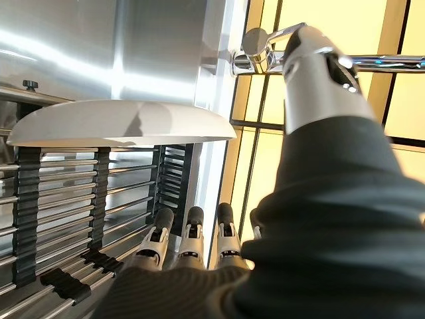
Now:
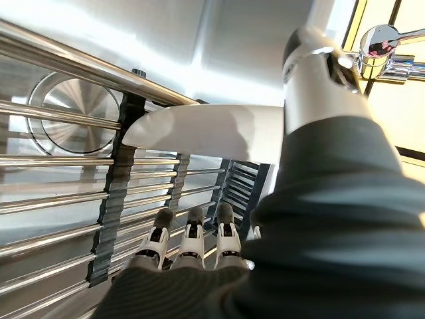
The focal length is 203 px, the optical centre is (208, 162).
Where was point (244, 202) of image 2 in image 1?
[178, 191]
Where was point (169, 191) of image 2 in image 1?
[92, 190]
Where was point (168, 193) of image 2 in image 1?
[92, 192]
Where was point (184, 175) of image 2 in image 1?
[106, 173]
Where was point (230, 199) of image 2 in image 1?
[168, 191]
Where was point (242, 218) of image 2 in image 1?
[177, 206]
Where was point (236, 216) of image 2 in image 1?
[174, 205]
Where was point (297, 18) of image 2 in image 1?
[195, 23]
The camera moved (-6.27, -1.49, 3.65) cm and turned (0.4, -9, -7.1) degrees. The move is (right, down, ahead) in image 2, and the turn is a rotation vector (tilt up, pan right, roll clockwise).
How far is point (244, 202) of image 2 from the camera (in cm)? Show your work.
In image 1: (178, 191)
Lens distortion: small
Corrected for the turn = (178, 191) rotated by (-0.4, 9, 7.1) degrees = (207, 190)
Shift in x = 207 - 244 = -37 px
Pixels from centre = 207 - 208 = -1 px
Depth = (focal length × move right - pixels from centre × move ahead) / shift = (203 × (-6.27) - (-1) × 3.65) / (-37) = (-1272.81 - (-3.65)) / (-37) = -1269.16 / (-37) = 34.3 cm
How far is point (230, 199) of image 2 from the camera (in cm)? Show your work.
In image 1: (168, 191)
Lens distortion: small
Corrected for the turn = (168, 191) rotated by (-0.4, 9, 7.1) degrees = (197, 189)
Shift in x = 197 - 230 = -33 px
Pixels from centre = 197 - 208 = -11 px
Depth = (focal length × move right - pixels from centre × move ahead) / shift = (203 × (-6.27) - (-11) × 3.65) / (-33) = (-1272.81 - (-40.15)) / (-33) = -1232.66 / (-33) = 37.4 cm
